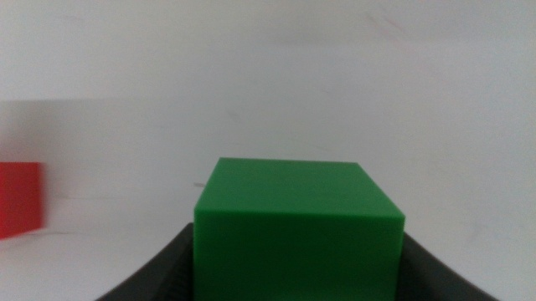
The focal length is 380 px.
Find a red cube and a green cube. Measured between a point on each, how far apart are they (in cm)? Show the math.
Red cube: pixel (21, 176), depth ≈ 27.3 cm
Green cube: pixel (298, 222), depth ≈ 10.8 cm
Gap in the image plane ≈ 18.3 cm
Depth gap = 27.3 − 10.8 = 16.5 cm
Straight-line distance = √(gap in the image plane² + depth gap²) = √(18.3² + 16.5²) = 24.6 cm
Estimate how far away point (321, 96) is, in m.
0.29
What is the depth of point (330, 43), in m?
0.29
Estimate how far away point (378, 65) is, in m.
0.29
